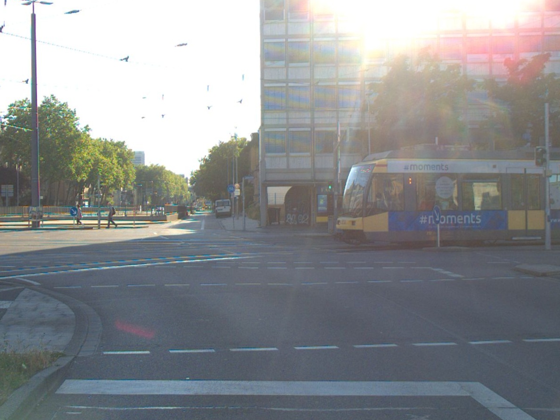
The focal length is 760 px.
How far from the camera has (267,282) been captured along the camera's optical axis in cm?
1539

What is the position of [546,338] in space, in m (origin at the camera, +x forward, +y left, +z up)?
(9.20, -3.09, -1.43)

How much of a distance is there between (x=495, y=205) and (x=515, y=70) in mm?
25630

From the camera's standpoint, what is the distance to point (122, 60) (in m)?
20.2

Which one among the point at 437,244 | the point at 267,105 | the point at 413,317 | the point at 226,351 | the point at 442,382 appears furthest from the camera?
the point at 267,105

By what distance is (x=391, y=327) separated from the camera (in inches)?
388

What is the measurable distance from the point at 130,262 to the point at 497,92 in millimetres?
35581

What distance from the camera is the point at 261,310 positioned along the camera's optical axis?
11.3 m

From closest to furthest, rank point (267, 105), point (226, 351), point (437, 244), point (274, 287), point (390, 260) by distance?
1. point (226, 351)
2. point (274, 287)
3. point (390, 260)
4. point (437, 244)
5. point (267, 105)

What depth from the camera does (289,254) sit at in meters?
23.9

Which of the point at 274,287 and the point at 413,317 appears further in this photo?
the point at 274,287

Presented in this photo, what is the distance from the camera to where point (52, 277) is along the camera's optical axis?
16.0m

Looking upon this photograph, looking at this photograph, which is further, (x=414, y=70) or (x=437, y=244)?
(x=414, y=70)

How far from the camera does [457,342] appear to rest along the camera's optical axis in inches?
351

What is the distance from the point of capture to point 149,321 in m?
9.95

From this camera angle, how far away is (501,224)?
27814mm

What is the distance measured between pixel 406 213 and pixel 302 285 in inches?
489

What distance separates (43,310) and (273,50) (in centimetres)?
4630

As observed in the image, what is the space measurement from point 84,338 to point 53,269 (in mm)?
10377

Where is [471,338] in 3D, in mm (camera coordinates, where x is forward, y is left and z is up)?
(9227, -2247, -1439)

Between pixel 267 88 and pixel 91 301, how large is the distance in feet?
146

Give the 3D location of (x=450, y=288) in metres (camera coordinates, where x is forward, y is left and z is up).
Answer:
(14.38, -3.13, -1.38)

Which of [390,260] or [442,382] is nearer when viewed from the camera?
[442,382]
